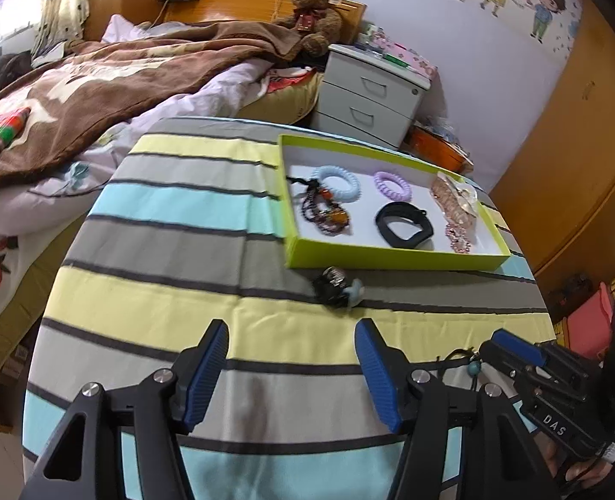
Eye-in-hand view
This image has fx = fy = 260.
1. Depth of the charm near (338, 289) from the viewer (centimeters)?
Its depth is about 18cm.
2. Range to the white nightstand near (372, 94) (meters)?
The camera is 0.85m from the white nightstand near (372, 94).
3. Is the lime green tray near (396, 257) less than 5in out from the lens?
No
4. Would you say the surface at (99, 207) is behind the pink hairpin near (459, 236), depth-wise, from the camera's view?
No
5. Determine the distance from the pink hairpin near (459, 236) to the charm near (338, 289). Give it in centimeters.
Approximately 20cm.
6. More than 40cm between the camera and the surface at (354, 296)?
No
